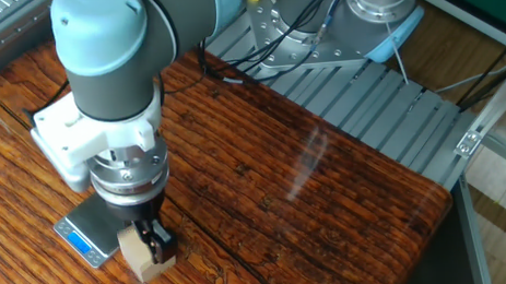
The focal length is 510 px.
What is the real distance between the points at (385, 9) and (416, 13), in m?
0.073
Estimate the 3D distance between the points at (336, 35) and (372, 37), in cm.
8.0
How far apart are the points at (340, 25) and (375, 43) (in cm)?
7.2
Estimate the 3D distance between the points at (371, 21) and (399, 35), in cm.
5.7
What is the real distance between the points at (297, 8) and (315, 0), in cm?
4.4
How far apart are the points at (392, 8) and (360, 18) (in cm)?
5.5
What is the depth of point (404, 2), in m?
0.813
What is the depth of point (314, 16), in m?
0.940
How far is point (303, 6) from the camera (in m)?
0.940
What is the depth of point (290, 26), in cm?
99.9
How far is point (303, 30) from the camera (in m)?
0.988
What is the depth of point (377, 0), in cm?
80.4
